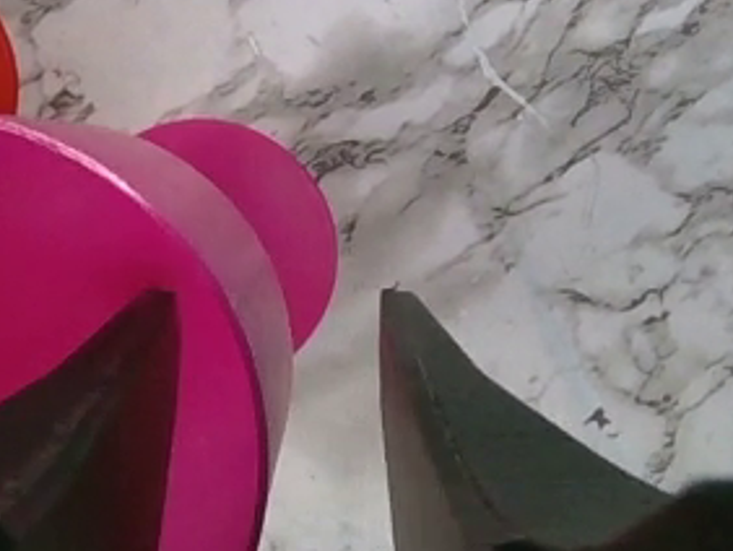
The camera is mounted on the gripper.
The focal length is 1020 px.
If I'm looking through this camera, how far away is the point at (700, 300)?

~10.9 in

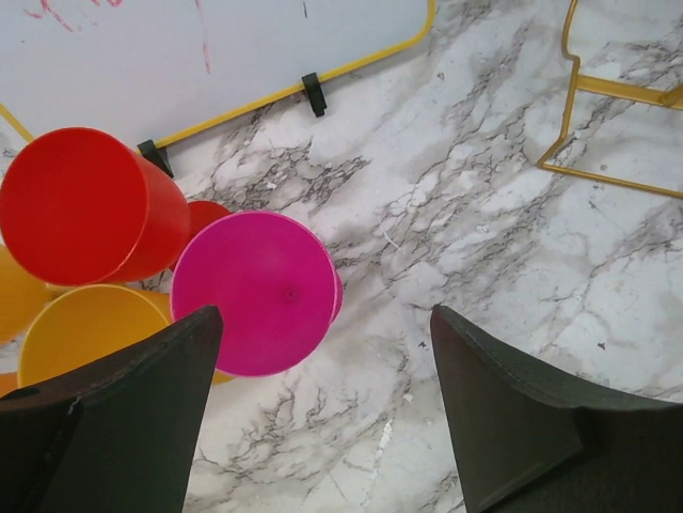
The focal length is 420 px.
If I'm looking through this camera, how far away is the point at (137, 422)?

~3.5 in

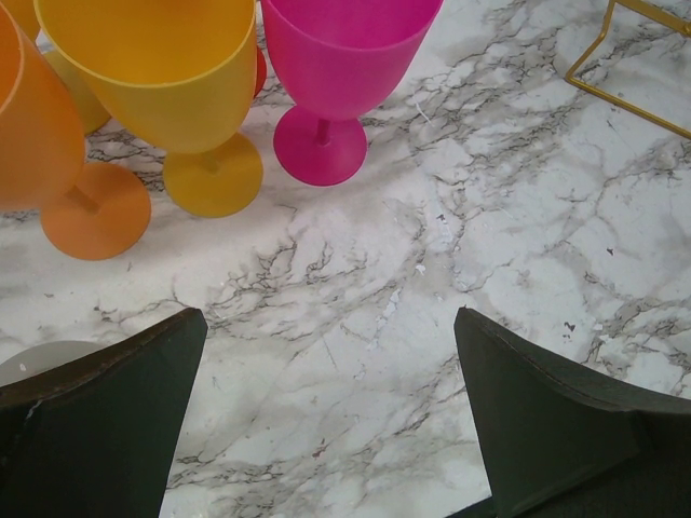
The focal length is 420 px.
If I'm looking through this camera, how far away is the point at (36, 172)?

~7.3 in

